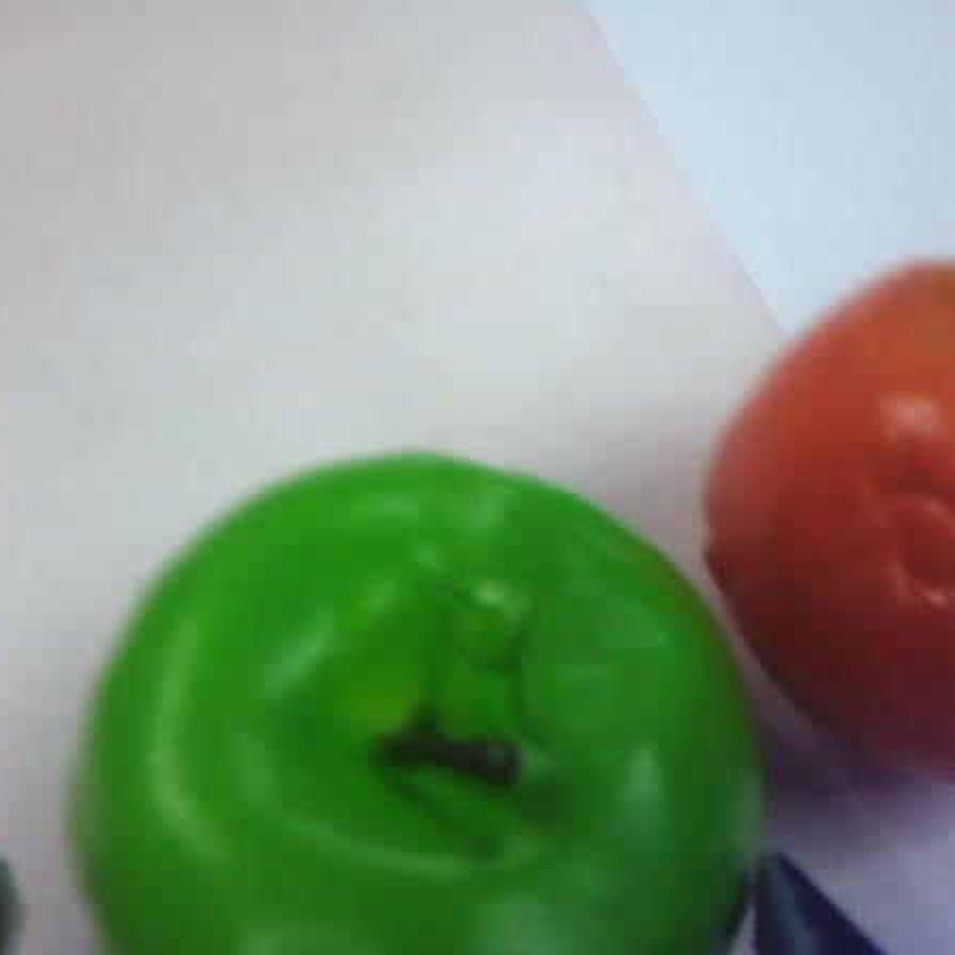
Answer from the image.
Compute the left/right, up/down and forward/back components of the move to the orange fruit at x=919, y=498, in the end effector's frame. Right: 6.1 cm; up: 2.2 cm; forward: 3.4 cm
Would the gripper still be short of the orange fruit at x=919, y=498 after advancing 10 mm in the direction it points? Yes
